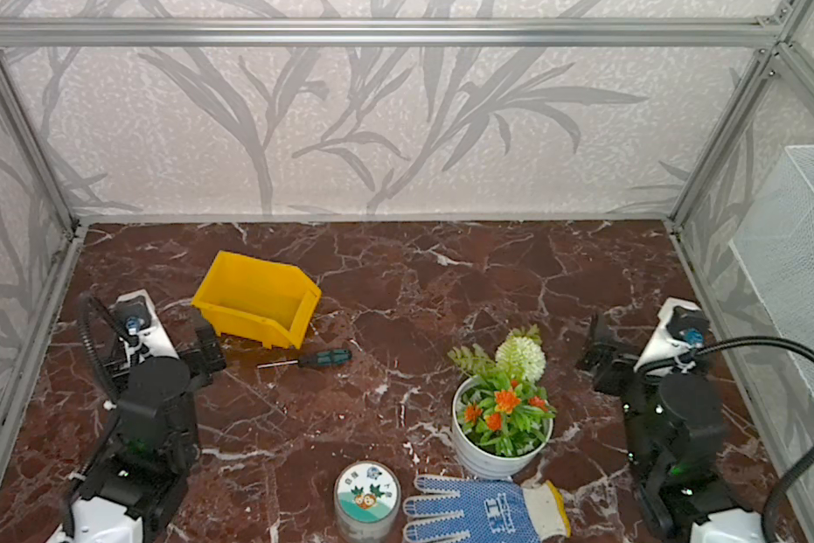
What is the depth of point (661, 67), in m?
1.042
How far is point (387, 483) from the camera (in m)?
0.821
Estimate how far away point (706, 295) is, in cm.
118.2
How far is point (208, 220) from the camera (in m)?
1.249
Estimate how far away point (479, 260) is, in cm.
118.3
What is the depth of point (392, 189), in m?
1.233
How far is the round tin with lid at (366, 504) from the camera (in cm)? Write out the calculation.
Endpoints: (333, 504), (400, 504)
Physical span ≈ 8.4 cm
Span in the image = 400 - 333 = 67 px
Focal length ≈ 640 px
Distance = focal length × physical span / span in the image = 640 × 8.4 / 67 = 80.2 cm
